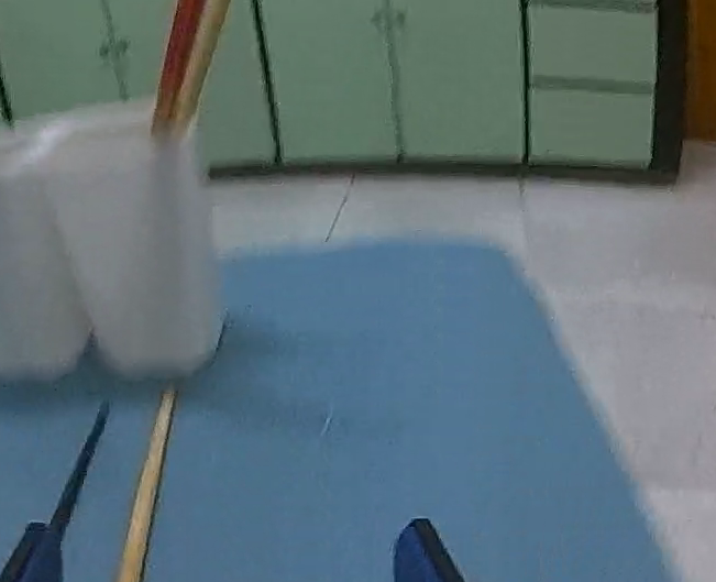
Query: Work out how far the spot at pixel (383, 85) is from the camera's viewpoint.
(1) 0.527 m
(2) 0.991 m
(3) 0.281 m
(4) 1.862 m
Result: 4
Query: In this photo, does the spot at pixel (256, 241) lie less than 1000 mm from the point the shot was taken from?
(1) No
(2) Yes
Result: 1
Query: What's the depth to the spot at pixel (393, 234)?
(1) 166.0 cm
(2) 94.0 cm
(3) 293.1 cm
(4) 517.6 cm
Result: 1
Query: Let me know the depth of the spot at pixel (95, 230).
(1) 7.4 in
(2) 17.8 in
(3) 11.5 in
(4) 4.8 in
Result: 3
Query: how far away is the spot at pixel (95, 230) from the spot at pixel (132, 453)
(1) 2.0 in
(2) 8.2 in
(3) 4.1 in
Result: 3
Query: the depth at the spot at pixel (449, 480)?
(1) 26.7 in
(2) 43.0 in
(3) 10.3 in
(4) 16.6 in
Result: 3
